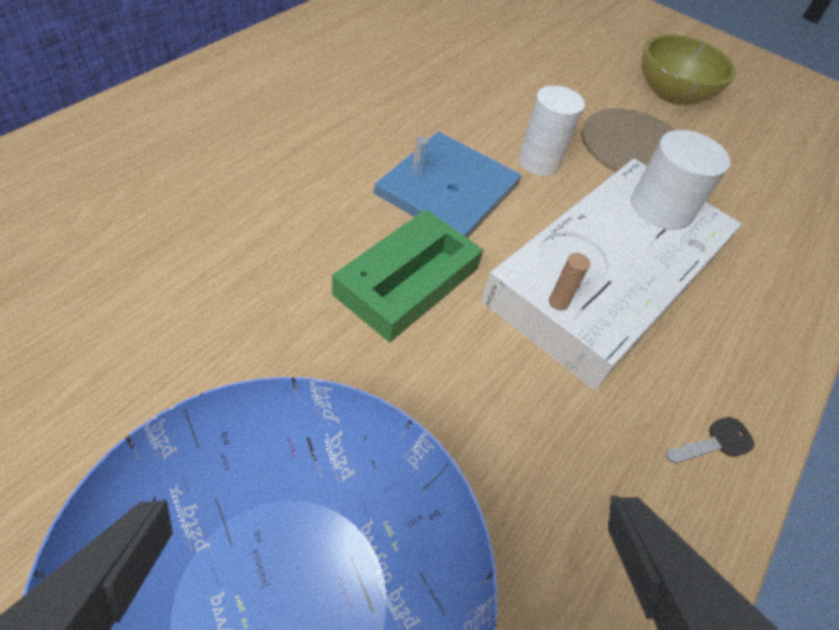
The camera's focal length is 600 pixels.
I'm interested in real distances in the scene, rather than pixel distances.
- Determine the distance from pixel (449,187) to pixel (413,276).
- 86 mm
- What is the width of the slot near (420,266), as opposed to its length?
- 15 mm
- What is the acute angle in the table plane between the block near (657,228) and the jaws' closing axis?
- 46°
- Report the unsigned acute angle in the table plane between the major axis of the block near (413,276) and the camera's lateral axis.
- 48°
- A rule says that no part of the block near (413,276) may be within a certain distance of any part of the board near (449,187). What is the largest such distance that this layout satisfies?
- 6 mm
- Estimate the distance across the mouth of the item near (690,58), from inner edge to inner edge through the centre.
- 75 mm
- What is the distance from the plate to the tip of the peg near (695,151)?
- 47 mm
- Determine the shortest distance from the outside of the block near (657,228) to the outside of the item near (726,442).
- 50 mm
